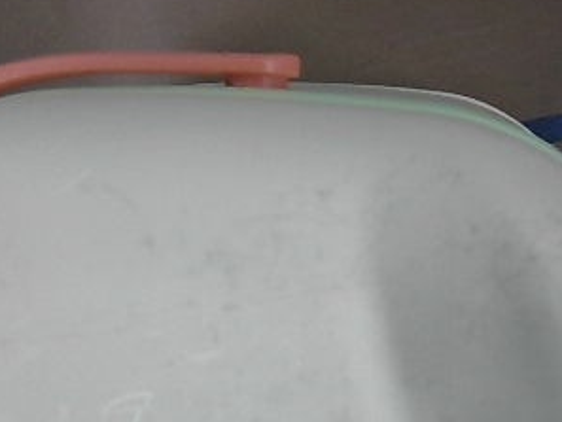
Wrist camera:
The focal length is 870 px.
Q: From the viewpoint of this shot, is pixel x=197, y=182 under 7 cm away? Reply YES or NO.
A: NO
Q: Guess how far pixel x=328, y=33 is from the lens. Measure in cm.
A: 33.2 cm
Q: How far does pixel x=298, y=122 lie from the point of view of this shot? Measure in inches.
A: 6.5 in
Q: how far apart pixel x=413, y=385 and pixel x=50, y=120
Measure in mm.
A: 87 mm
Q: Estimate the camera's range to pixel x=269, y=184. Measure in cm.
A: 16.1 cm
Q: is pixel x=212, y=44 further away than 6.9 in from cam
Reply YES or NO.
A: YES
